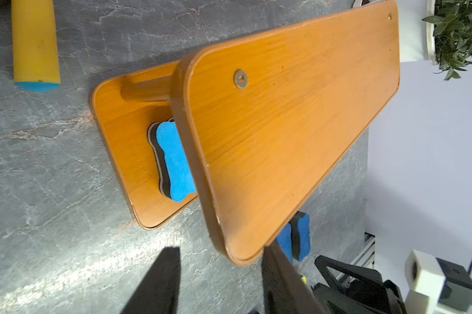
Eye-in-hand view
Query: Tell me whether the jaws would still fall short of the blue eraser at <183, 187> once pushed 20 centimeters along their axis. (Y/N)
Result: N
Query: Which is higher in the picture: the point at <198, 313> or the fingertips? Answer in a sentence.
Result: In the picture, the fingertips appear higher than the point at <198, 313>.
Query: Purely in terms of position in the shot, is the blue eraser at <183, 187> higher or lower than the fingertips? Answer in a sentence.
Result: The blue eraser at <183, 187> is higher in the shot.
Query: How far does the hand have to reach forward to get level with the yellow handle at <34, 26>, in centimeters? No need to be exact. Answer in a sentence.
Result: Ignoring sideways offset, the yellow handle at <34, 26> is ahead of the fingertips along the tool axis by 10 centimeters.
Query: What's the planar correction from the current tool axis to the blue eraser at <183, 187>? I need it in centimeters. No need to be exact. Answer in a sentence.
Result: To line the gripper up with the blue eraser at <183, 187> in its own frame, it should move 3 centimeters to the left and 6 centimeters down.
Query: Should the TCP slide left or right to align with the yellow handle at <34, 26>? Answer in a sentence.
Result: To grasp the yellow handle at <34, 26>, the jaws have to slide left.
